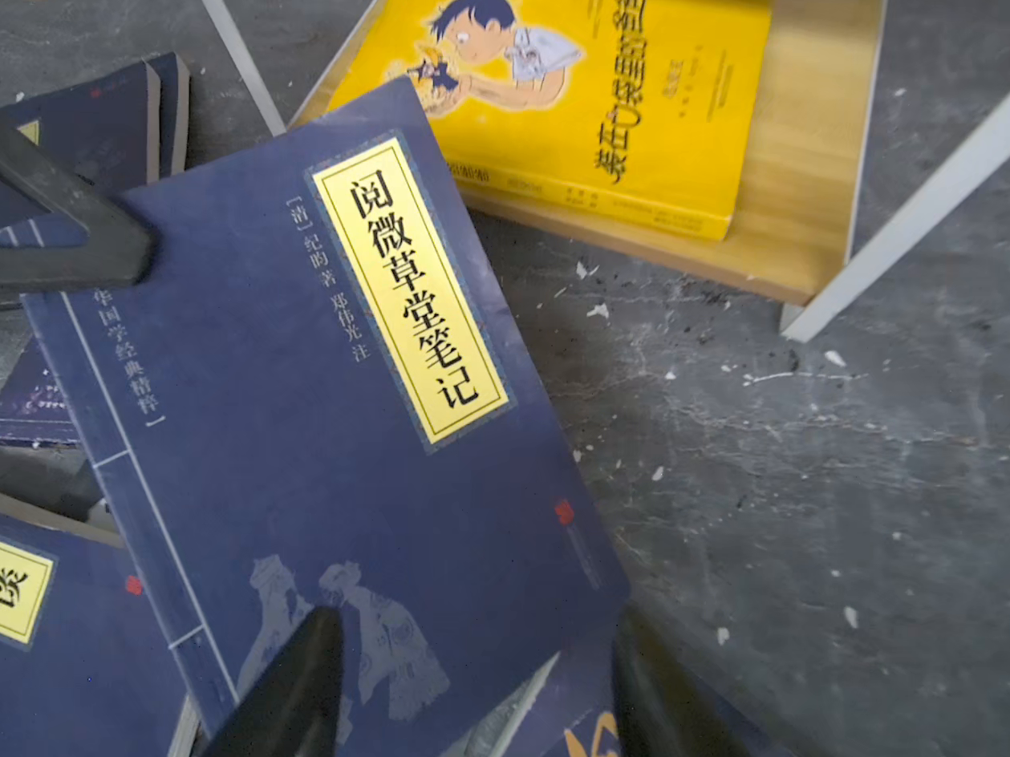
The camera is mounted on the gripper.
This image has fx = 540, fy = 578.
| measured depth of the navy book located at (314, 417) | 0.167 m |
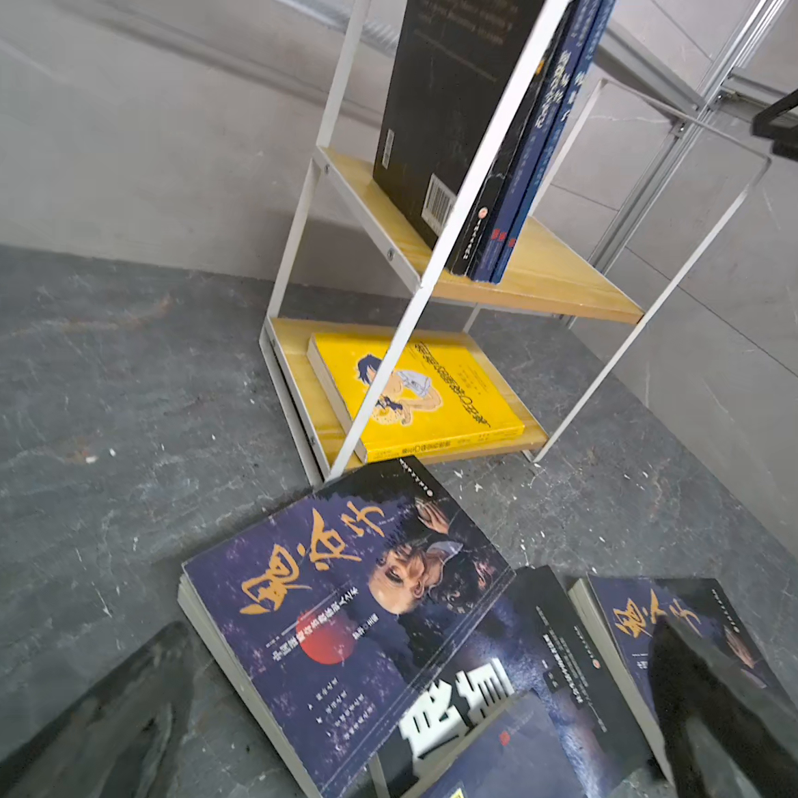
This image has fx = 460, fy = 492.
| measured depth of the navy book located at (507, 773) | 0.273 m |
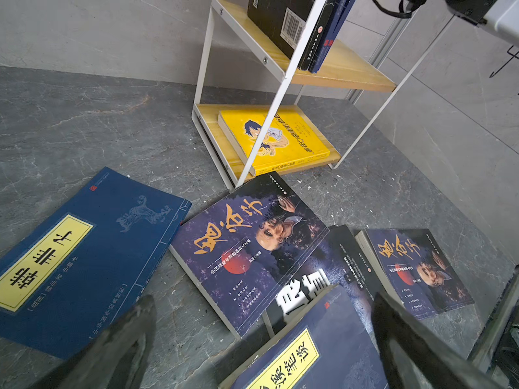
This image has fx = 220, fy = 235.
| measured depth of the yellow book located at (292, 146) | 0.444 m |
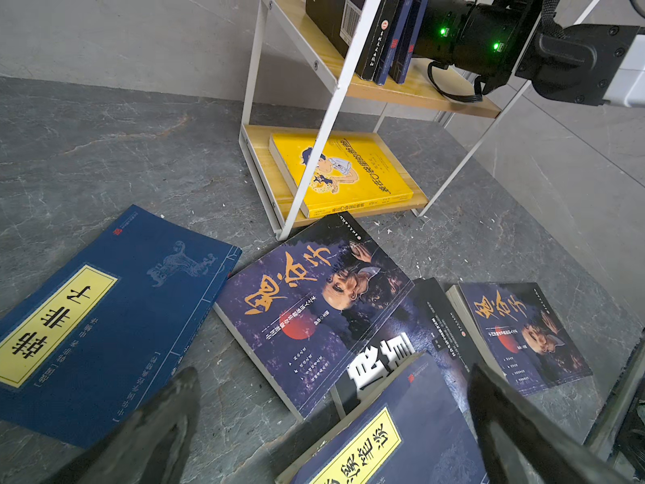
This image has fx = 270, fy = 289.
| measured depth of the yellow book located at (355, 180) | 0.426 m |
